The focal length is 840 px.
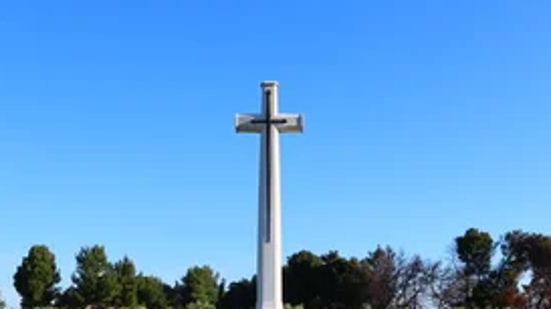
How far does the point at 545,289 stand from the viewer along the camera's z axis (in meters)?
72.5

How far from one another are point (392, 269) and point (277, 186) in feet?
210

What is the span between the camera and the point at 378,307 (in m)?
73.4

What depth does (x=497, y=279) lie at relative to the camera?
73.4 meters

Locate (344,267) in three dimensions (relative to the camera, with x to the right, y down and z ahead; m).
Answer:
(6.42, 10.60, 78.37)

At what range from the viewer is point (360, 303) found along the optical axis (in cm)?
7623

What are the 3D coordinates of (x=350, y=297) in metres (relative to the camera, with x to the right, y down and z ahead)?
(6.89, 13.23, 77.07)

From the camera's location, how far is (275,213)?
1231 cm

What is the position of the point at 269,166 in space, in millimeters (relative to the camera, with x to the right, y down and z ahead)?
(-89, 187, 12460)

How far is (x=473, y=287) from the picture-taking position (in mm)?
72951

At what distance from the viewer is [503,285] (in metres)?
72.5

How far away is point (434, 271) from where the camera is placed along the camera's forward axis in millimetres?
74896

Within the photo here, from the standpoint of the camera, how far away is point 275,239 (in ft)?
40.1
